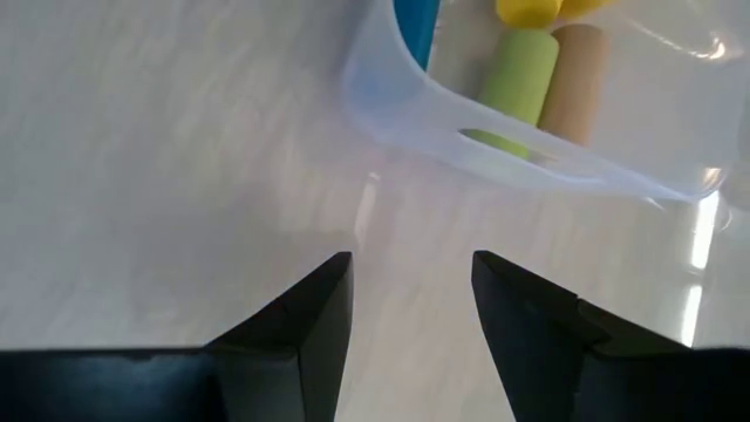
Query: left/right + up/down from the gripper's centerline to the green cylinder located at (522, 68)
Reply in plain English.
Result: Move the gripper 0.056 metres right and 0.056 metres up.
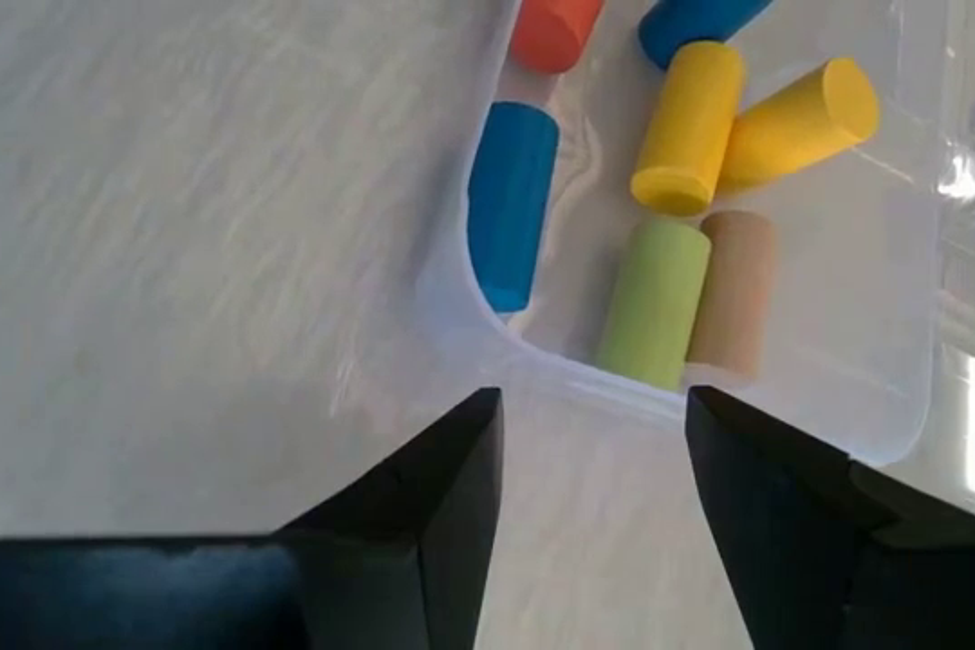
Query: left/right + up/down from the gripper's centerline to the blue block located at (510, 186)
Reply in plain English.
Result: Move the gripper 0.017 metres left and 0.033 metres up.
